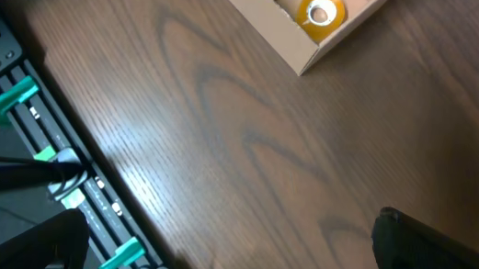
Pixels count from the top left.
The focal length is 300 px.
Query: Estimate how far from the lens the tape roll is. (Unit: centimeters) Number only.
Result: 36.6
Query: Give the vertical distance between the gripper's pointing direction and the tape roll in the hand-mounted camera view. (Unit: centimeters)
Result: up by 4.7
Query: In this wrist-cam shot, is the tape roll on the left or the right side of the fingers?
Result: right
